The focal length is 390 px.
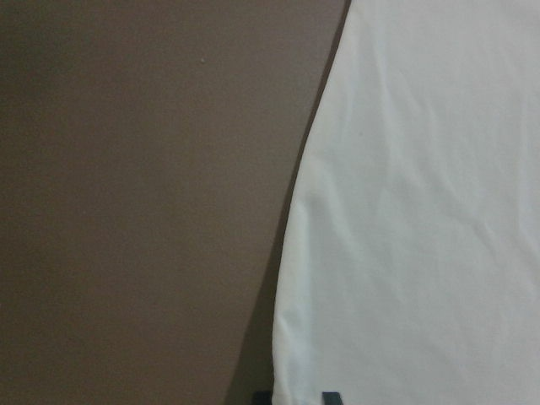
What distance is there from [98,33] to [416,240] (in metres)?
0.168

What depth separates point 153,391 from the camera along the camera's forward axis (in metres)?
0.144

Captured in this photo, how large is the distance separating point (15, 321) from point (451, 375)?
0.600 ft

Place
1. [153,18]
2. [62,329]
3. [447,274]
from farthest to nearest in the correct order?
[447,274] → [153,18] → [62,329]

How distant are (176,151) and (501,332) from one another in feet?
0.589

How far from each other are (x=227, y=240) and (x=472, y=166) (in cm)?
13.8

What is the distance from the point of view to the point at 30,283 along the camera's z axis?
13.7 cm

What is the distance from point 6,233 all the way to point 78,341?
46 millimetres

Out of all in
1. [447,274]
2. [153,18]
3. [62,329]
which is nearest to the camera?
[62,329]

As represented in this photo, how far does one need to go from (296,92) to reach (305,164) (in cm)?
3.5

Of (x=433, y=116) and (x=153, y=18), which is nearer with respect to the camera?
(x=153, y=18)

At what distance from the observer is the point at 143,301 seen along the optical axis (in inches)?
5.81

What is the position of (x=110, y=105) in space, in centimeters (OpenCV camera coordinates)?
(-6.4, -4.0, 15.6)

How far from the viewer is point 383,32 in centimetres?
20.4

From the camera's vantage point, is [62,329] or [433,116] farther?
[433,116]

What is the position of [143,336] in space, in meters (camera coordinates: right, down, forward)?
(-0.047, 0.049, 0.146)

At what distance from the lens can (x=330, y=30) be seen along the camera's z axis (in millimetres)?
195

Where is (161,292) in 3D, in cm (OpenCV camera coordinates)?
(-4.2, 3.4, 15.0)

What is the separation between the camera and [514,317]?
0.199m

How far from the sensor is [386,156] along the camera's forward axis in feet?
0.628

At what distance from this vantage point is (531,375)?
0.197 meters

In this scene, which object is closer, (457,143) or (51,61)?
(51,61)

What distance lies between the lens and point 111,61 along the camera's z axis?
0.159 meters
